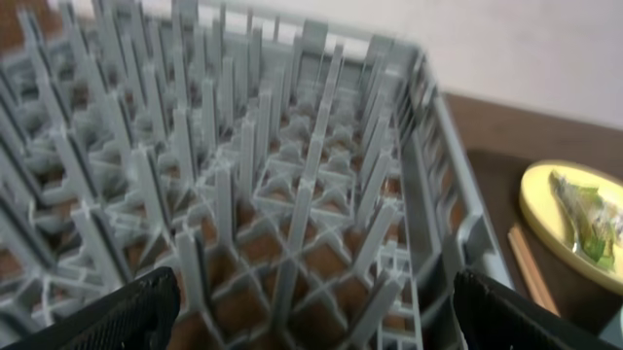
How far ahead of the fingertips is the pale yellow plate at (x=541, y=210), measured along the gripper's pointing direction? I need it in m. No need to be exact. 0.22 metres
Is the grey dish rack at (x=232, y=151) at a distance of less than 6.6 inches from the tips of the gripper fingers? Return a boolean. False
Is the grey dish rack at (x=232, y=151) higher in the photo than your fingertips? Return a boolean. True
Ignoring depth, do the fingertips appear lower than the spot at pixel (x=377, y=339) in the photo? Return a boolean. False
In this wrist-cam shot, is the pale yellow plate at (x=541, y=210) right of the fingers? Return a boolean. True
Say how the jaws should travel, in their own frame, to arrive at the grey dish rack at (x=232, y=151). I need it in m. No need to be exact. Left 0.08 metres, down 0.05 metres, forward 0.22 metres
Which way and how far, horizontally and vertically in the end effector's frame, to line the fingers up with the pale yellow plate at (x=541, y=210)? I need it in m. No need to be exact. Right 0.25 metres, down 0.11 metres
